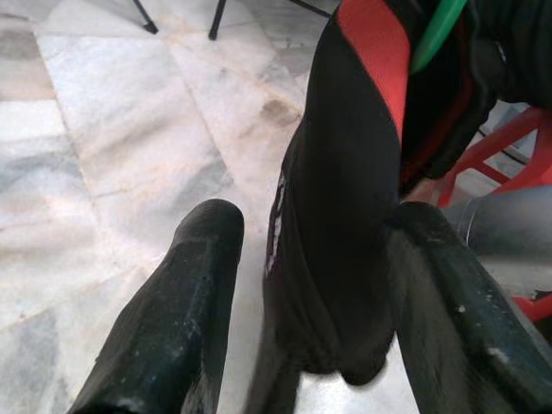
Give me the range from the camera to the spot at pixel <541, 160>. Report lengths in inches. around 24.4 inches
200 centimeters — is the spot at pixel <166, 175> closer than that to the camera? yep
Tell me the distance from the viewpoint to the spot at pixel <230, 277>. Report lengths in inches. around 3.3 inches
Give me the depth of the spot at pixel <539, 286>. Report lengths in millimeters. around 322 millimeters
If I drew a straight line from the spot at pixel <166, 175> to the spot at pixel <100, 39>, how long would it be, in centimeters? around 44.9 centimeters
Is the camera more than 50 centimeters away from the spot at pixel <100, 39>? yep
